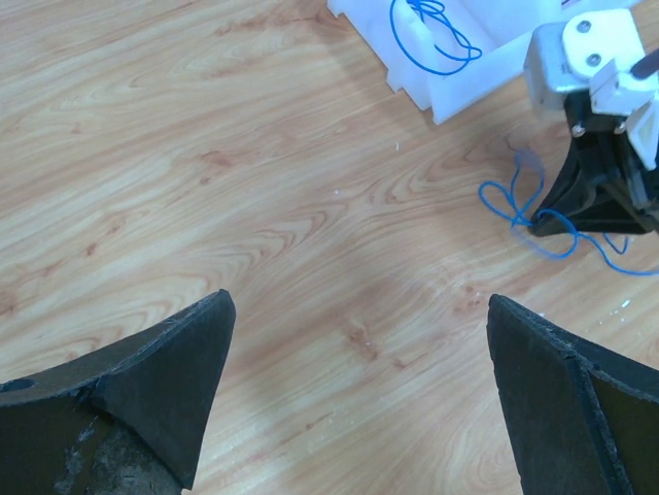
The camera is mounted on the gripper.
(1) The point at (469, 358) — depth?
Solution: 320 mm
(2) Can you tell me whether the point at (101, 99) or the point at (274, 427) is closer to the camera?
Solution: the point at (274, 427)
(3) the depth at the point at (495, 281)?
Solution: 335 mm
(4) If I'm looking through this camera, how far away is the point at (543, 180)?
Solution: 358 mm
(5) Has the point at (75, 188) got more than 200 mm of space between it and the camera? Answer yes or no.
Solution: yes
